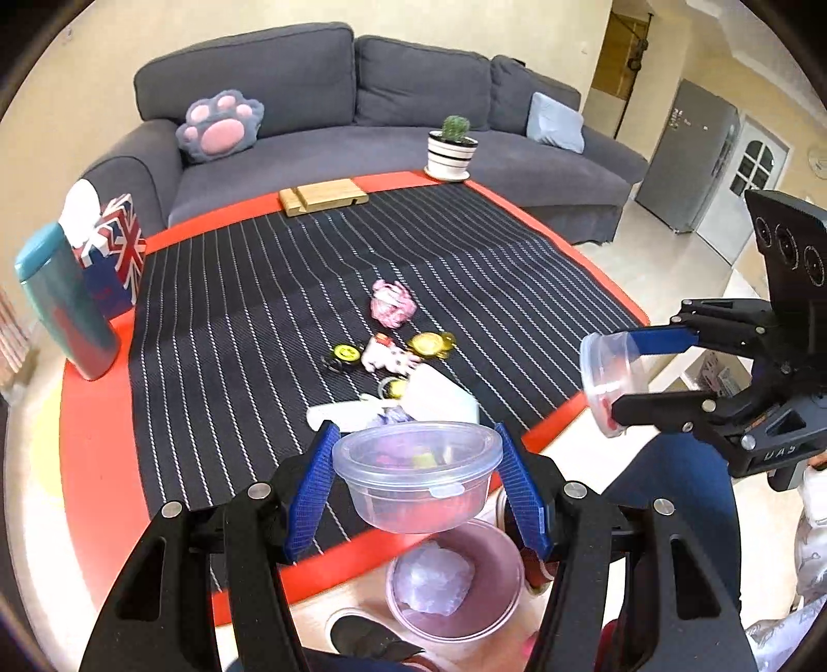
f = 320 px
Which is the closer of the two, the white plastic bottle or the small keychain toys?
white plastic bottle
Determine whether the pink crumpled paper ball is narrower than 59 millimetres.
Yes
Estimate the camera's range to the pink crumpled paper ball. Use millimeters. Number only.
272
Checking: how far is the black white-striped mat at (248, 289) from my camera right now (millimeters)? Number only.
302
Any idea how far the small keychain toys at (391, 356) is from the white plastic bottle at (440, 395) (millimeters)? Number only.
60
